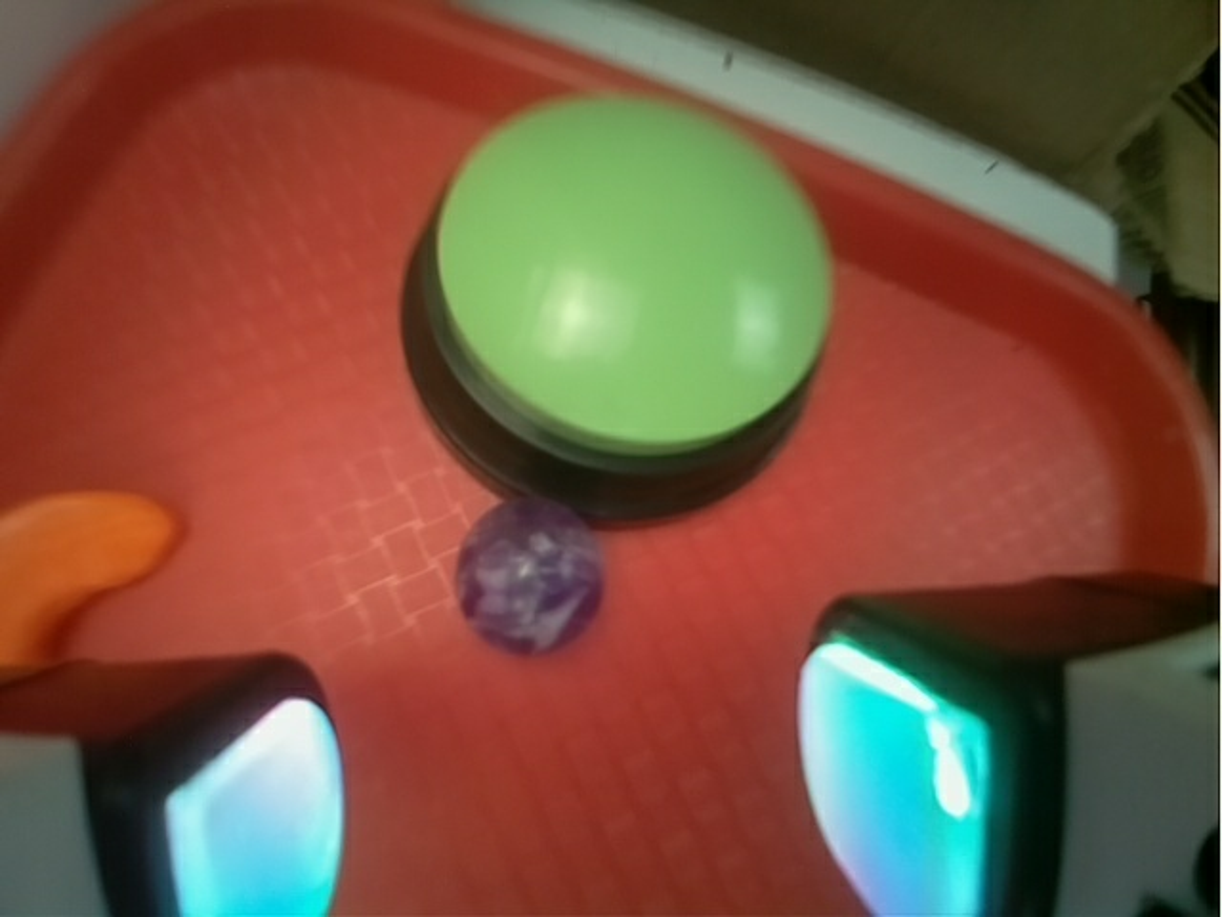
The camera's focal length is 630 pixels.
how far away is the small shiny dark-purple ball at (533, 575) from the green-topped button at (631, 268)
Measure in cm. 5.3 cm.
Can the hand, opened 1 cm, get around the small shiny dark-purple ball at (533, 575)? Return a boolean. False
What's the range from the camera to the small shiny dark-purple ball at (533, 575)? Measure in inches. 3.9 in.
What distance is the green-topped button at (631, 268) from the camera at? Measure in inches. 4.1 in.
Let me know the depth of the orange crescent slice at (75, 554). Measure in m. 0.108 m.
